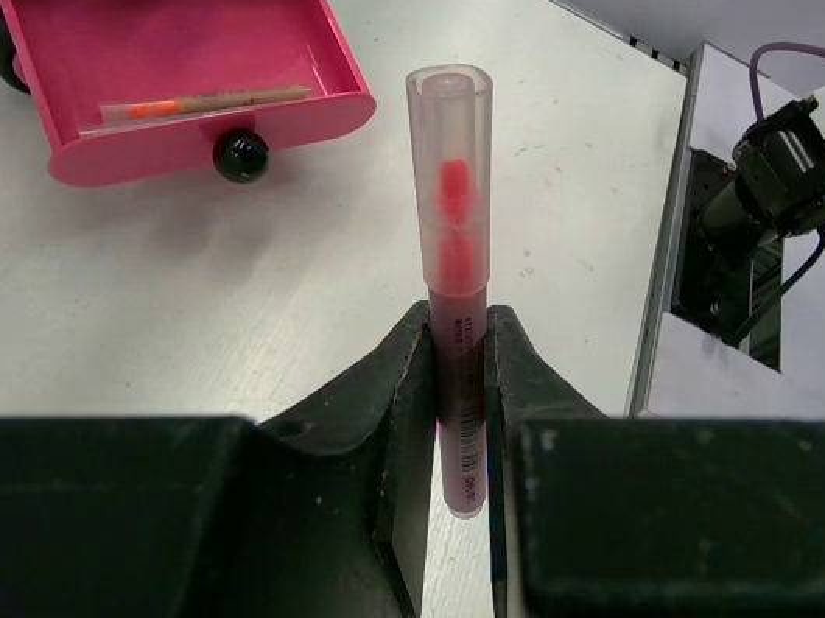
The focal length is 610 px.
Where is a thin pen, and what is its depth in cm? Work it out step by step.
Pixel: (203, 105)
Edge pixels: (101, 116), (310, 92)
Size in the image = √((310 − 101)² + (116 − 92)²) = 210 px
Real size ≈ 11.6 cm
Depth = focal length × real size / size in the image = 610 × 11.6 / 210 = 33.7 cm
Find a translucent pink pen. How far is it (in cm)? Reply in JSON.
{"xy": [449, 245], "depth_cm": 10.2}
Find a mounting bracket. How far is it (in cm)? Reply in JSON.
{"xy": [732, 245], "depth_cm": 52.7}
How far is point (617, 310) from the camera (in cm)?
48.1
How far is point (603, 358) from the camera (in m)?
0.452
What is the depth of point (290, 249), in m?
0.407
